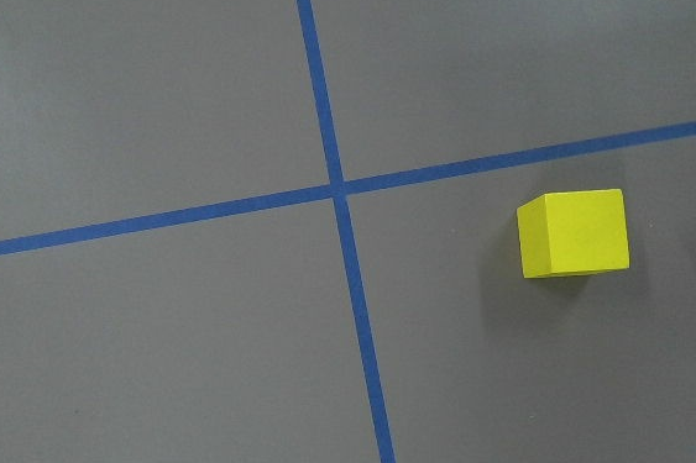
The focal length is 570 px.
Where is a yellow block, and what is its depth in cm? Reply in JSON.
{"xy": [574, 231], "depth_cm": 36.2}
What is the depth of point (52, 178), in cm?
41.5
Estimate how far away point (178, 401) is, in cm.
40.4
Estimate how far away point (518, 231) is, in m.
0.410
